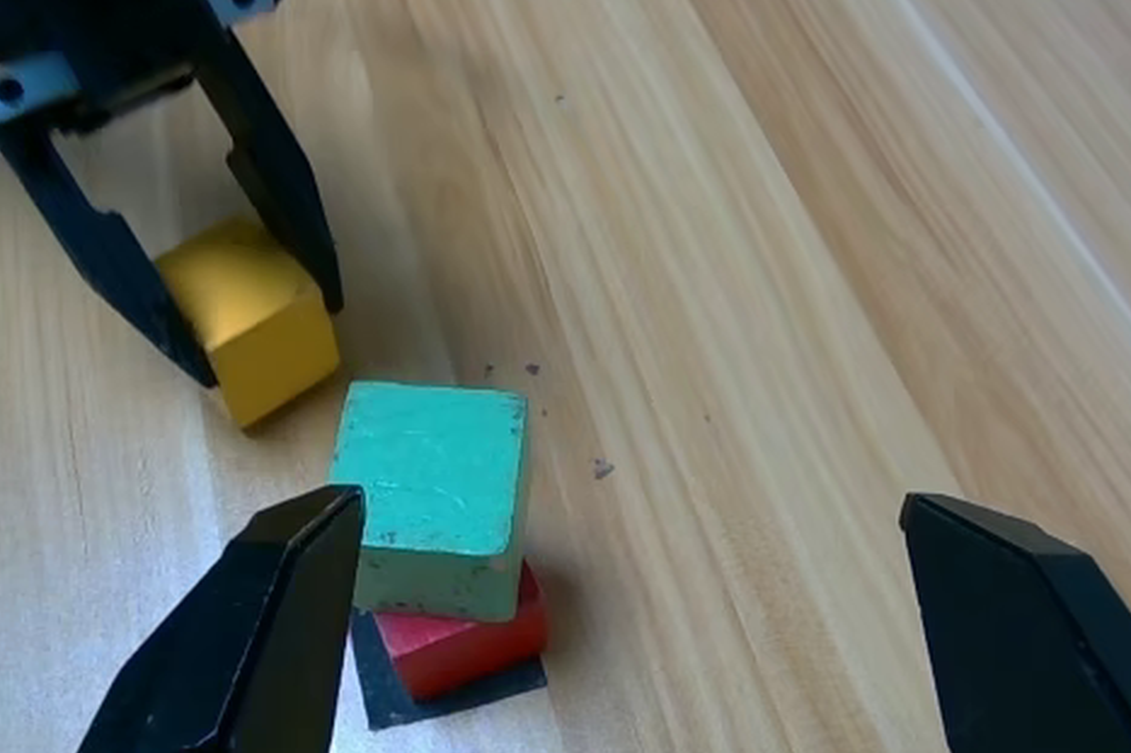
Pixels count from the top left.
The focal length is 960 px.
Suppose the green block seen at x=434, y=458 is to be moved into the yellow block seen at x=253, y=306's column of the photo. Is the needed shift toward the left? Answer in JSON.
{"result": "yes"}

Counting items across the picture from one side, which side, right or left, should you count from for the yellow block seen at x=253, y=306 to be counted before the red block seen at x=439, y=657? Answer in JSON.
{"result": "left"}

If the photo were read like a map with north at the top, which of the yellow block seen at x=253, y=306 or the green block seen at x=434, y=458 would be further north? Answer in JSON.
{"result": "the yellow block"}

